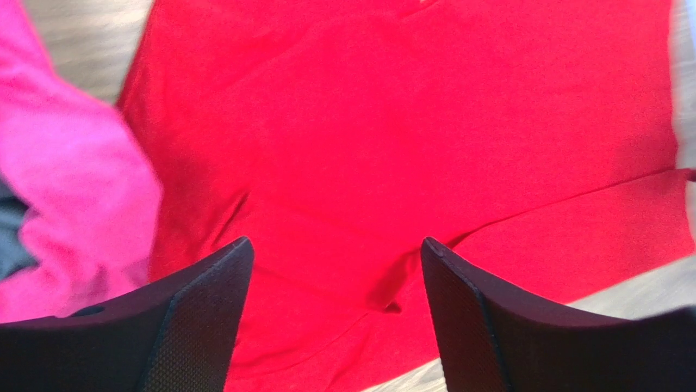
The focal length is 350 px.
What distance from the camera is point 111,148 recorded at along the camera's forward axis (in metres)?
0.153

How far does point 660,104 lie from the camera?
444 mm

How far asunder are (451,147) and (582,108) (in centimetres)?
18.8

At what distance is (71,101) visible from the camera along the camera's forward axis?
0.153 metres

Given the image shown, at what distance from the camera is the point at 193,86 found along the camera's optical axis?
24.9 centimetres

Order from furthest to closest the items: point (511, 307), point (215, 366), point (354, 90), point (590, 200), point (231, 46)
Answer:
point (590, 200)
point (354, 90)
point (231, 46)
point (215, 366)
point (511, 307)

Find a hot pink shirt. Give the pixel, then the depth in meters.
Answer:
(65, 180), 0.143 meters

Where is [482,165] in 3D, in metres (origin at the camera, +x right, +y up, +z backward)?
(0.130, 0.035, -0.346)

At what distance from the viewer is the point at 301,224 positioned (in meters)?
0.280

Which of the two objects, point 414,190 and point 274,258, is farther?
point 414,190

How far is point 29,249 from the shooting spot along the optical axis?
0.473 feet

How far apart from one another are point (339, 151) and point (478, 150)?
0.474 feet

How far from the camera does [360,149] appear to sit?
0.298 metres

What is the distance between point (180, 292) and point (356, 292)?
0.725 feet

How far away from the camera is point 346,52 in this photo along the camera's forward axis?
29.1cm

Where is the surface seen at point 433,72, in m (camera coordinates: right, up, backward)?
(0.077, 0.118, -0.323)

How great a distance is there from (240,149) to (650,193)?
1.626 ft

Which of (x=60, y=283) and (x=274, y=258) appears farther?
(x=274, y=258)
